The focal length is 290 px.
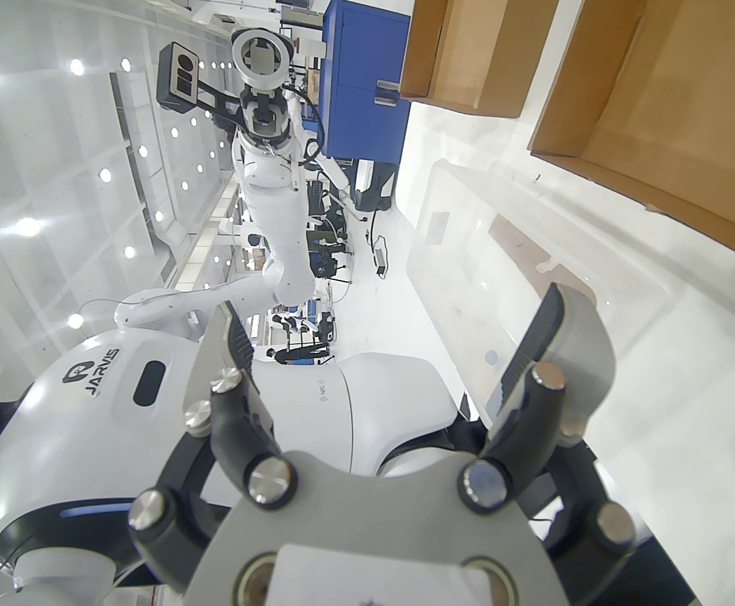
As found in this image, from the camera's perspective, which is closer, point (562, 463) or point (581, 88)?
point (562, 463)

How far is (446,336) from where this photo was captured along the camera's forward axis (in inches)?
15.38

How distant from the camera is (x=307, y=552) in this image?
0.049 metres

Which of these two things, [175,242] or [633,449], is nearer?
[633,449]

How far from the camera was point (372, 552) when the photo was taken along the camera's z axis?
51mm

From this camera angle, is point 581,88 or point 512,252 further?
point 512,252

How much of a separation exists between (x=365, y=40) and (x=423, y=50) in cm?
86.3

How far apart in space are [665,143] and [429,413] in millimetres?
447

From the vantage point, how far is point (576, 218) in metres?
0.297

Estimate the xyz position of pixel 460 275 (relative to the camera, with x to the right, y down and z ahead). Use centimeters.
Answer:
(16.6, -4.9, 49.5)

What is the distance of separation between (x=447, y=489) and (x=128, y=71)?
589.7 centimetres

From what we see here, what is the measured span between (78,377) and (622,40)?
2.134 ft

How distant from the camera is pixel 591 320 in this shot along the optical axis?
7.9 centimetres

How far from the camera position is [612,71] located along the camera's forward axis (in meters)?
0.228

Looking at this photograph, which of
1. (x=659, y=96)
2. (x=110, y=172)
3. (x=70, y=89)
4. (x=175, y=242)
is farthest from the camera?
(x=175, y=242)

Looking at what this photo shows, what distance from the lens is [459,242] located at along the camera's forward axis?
49.4cm

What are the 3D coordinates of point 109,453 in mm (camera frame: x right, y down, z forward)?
(-266, 156, 291)

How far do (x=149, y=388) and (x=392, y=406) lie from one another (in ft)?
1.125

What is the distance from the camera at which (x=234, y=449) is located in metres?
0.069

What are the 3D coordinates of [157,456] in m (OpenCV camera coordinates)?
(-0.228, 0.168, 0.315)

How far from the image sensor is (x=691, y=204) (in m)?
0.196

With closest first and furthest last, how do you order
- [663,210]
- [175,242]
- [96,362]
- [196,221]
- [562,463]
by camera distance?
[562,463]
[663,210]
[96,362]
[175,242]
[196,221]

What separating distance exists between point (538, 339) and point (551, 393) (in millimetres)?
20
